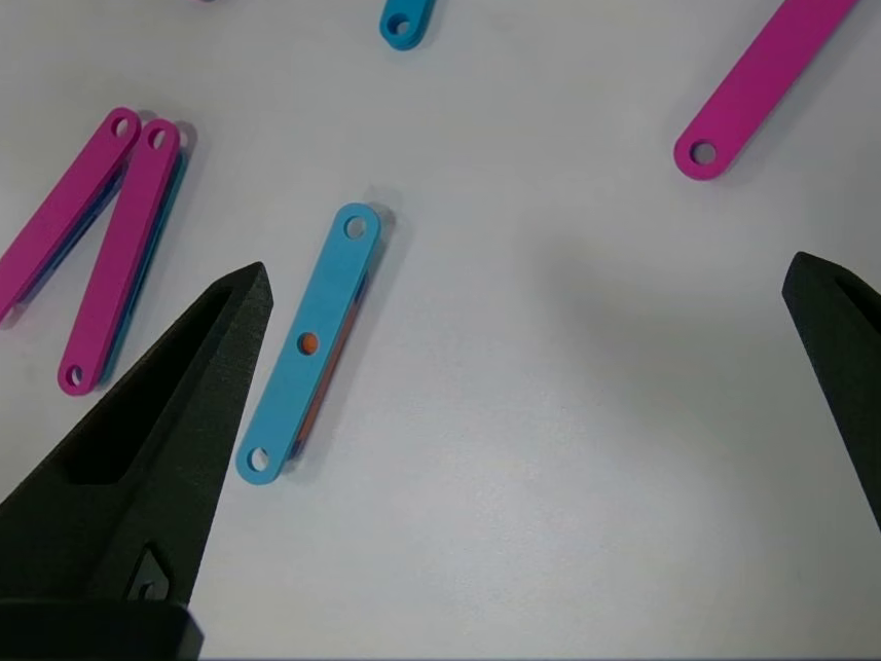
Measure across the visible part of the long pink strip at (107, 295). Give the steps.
Physical span ≈ 12.8 cm
Endpoints: (74, 394), (166, 122)
Apparent span = √((166 - 74)² + (394 - 122)²) = 287 px
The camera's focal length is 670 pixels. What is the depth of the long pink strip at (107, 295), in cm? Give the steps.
Depth = focal length × physical span / apparent span = 670 × 12.8 / 287 = 29.9 cm
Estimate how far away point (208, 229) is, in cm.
29.8
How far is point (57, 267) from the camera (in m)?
0.318
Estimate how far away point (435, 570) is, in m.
0.254
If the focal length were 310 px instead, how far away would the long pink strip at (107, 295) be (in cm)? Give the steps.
Depth = focal length × physical span / apparent span = 310 × 12.8 / 287 = 13.8 cm
